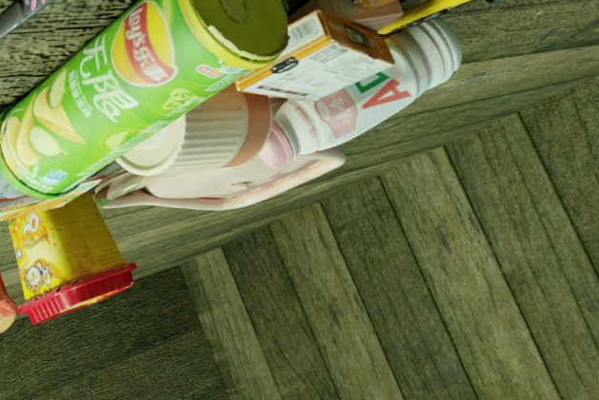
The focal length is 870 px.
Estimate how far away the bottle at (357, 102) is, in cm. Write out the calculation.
Edges: (258, 157), (454, 35)
Actual span ≈ 20.2 cm
Span in pixels = sqrt((454 - 258)^2 + (157 - 35)^2) = 231 px
Distance = focal length * actual span / span in pixels = 870 * 20.2 / 231 = 76.1 cm
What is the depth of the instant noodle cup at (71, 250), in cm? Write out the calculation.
Edges: (19, 308), (136, 266)
Actual span ≈ 14.0 cm
Span in pixels = sqrt((136 - 19)^2 + (308 - 266)^2) = 124 px
Distance = focal length * actual span / span in pixels = 870 * 14.0 / 124 = 98.2 cm
